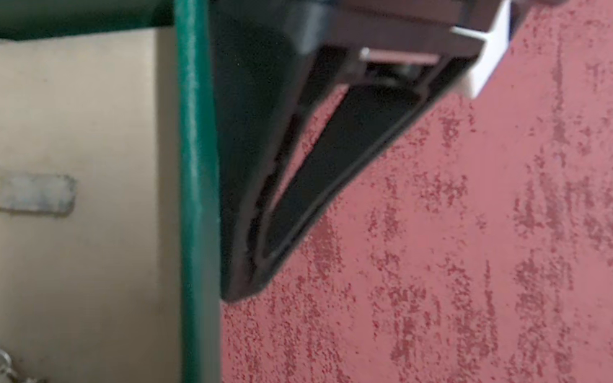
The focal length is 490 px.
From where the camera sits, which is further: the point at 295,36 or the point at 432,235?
the point at 432,235

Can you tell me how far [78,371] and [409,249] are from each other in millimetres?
343

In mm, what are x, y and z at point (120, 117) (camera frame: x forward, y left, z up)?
(88, 36, 13)

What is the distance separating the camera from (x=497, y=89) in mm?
381

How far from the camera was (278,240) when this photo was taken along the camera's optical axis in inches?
5.20

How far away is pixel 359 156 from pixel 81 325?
7.6 centimetres

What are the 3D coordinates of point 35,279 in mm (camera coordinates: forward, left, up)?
(89, 54, -17)

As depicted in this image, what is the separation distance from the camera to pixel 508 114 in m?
0.38

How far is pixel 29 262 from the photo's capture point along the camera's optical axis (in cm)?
8.9

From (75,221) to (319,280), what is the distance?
0.36 metres

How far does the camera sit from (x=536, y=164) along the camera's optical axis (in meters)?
0.38

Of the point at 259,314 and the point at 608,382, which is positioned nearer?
the point at 608,382

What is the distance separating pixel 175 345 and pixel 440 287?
342 mm

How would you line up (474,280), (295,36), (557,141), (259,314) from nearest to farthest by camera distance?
(295,36)
(557,141)
(474,280)
(259,314)

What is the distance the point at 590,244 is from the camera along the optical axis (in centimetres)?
37.9

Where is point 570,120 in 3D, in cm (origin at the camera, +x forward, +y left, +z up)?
(37.2, -15.4, 4.3)

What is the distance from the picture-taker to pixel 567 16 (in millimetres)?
364

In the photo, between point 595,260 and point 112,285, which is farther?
point 595,260

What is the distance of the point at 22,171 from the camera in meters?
0.09

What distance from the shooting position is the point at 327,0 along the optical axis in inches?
2.93

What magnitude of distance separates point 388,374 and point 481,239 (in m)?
0.12

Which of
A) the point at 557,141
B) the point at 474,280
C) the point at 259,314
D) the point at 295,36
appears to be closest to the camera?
the point at 295,36
